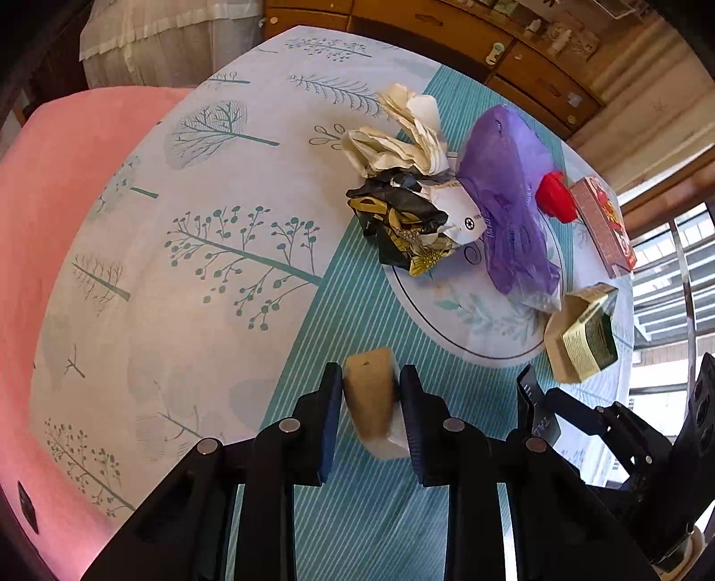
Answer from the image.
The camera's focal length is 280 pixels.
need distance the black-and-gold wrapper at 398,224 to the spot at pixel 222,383 146 mm.
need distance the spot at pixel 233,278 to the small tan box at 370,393 120 mm.
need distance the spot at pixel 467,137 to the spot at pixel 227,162 248 mm.
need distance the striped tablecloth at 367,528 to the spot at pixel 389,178 237 mm.
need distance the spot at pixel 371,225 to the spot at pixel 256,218 85 mm.
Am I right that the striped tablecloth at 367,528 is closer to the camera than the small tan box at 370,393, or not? No.
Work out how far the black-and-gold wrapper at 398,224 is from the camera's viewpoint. 154 mm.
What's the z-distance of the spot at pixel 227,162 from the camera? 185 mm.
